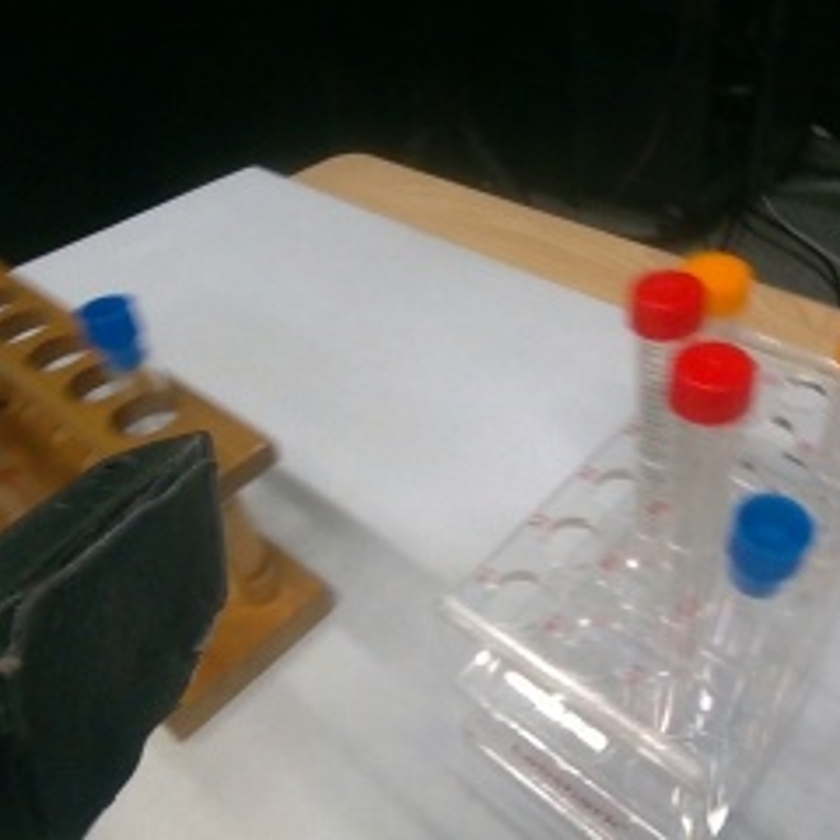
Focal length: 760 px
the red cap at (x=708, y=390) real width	1.8 cm
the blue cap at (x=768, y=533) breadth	1.5 cm
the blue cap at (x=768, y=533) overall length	2.2 cm
